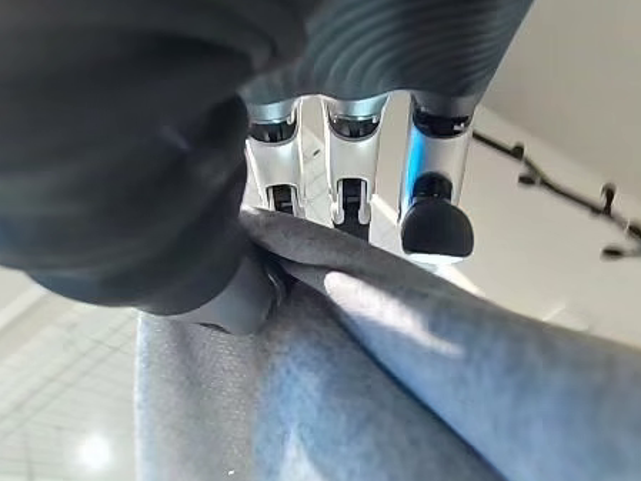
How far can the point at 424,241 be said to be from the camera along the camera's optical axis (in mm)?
135

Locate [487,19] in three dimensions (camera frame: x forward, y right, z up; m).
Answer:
(0.071, 0.026, 0.034)

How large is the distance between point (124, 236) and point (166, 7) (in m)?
0.03

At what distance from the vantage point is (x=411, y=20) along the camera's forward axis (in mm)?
72

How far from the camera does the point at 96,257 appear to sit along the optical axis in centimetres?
6.6

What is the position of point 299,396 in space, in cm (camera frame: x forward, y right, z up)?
(9.4, -0.4, -3.3)

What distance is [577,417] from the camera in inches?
2.37

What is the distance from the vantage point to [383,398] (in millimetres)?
86

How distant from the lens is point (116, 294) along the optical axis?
0.248 feet

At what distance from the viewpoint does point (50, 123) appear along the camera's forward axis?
0.172ft

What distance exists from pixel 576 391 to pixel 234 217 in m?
0.06

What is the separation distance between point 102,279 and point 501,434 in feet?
0.22

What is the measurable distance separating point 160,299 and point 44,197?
0.091 feet

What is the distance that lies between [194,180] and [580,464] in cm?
6.6

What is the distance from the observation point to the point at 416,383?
0.08 meters

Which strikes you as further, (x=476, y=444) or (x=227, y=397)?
(x=227, y=397)

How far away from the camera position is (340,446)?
84 mm

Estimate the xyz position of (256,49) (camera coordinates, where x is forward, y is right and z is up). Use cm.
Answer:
(6.3, -0.9, 2.6)

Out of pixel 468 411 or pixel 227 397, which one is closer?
pixel 468 411
